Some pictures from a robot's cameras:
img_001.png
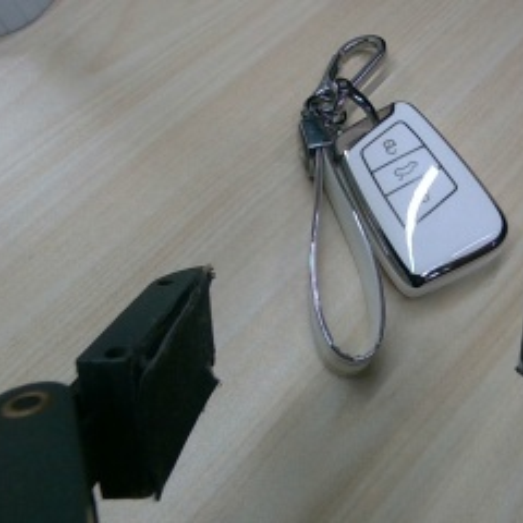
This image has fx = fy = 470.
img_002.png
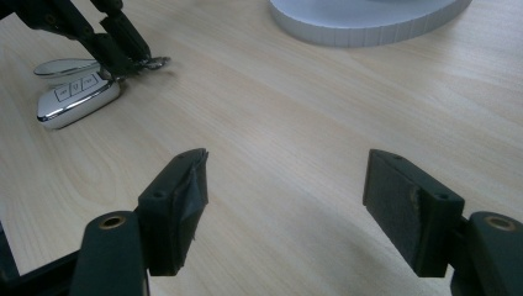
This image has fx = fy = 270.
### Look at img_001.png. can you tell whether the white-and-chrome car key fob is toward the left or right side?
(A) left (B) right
B

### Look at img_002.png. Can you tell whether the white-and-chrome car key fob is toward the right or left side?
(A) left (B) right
A

